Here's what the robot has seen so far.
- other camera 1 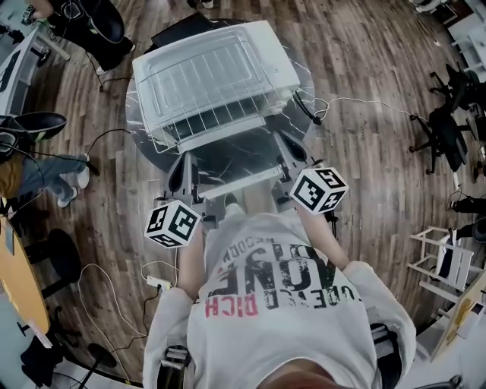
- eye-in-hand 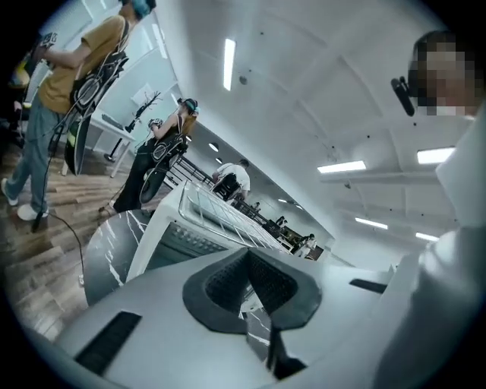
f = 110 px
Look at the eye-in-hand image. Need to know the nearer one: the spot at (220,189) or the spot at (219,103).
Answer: the spot at (220,189)
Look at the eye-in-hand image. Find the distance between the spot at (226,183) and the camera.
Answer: 5.0 feet
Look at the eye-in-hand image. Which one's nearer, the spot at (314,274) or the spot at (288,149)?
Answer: the spot at (314,274)
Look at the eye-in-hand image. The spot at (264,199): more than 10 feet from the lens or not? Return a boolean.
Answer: true
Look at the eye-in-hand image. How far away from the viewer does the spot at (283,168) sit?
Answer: 12.2 feet
